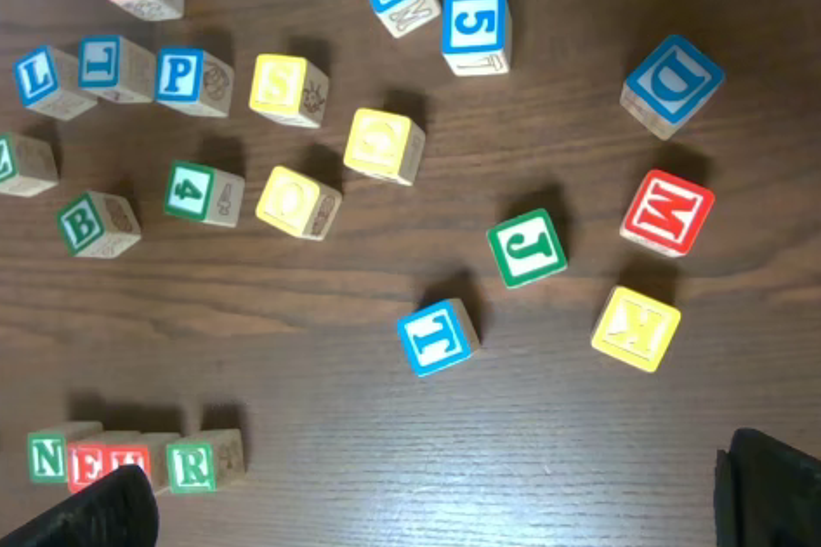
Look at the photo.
The yellow-faced block at pixel <639, 320>: how wide?
(A) 31 mm
(B) 55 mm
(C) 96 mm
Answer: A
Compute the norm of the vector from the yellow-faced block at pixel <639, 320> to the green-framed cube at pixel <203, 188>.
(A) 39 mm
(B) 129 mm
(C) 71 mm
(D) 236 mm
Answer: D
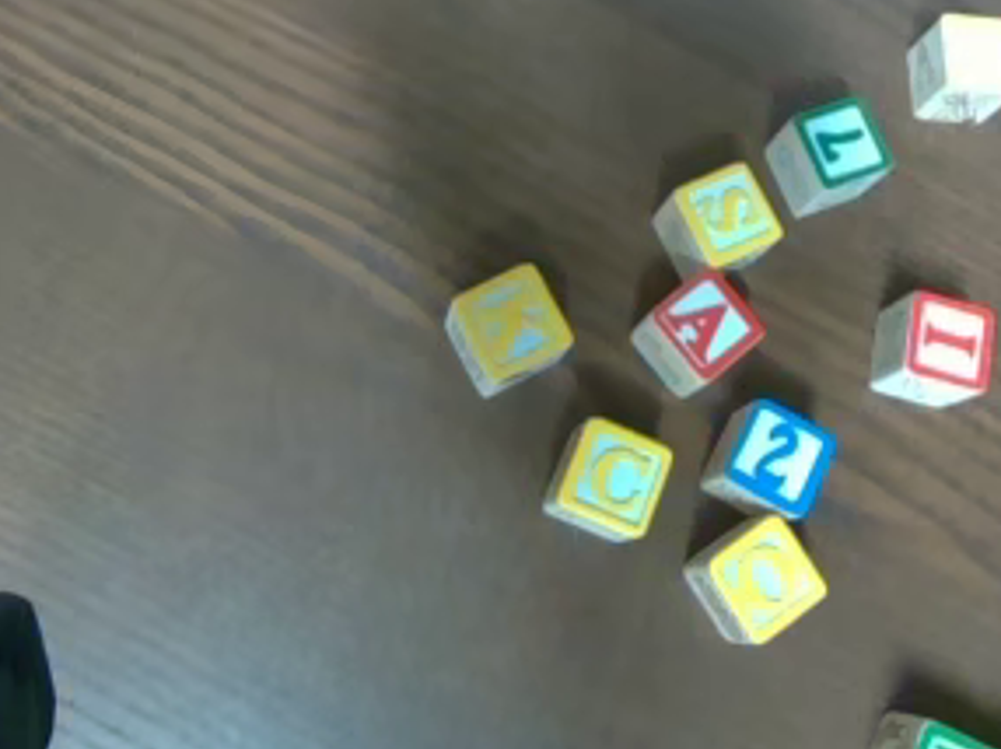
The yellowish cube at pixel <502, 323>: how wide?
(A) 15 mm
(B) 50 mm
(C) 33 mm
(D) 22 mm
Answer: C
Compute the norm of the vector from the yellowish cube at pixel <502, 323> to the yellow-faced block at pixel <603, 491>.
(A) 35 mm
(B) 62 mm
Answer: B
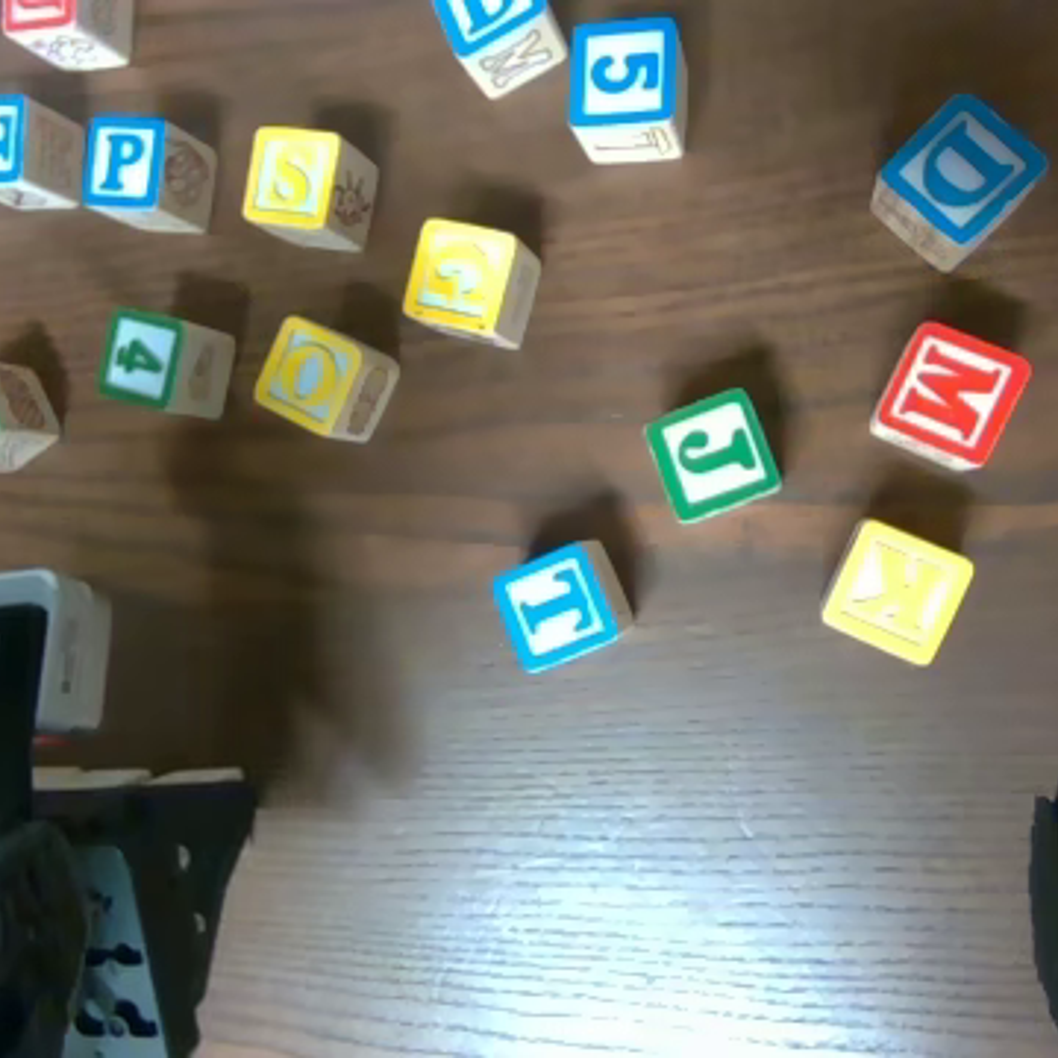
The green-framed cube at pixel <712, 456>: how wide?
(A) 30 mm
(B) 18 mm
Answer: A
Compute the norm of the vector from the yellow-faced block at pixel <897, 592> to the green-framed cube at pixel <712, 456>.
(A) 102 mm
(B) 60 mm
Answer: B
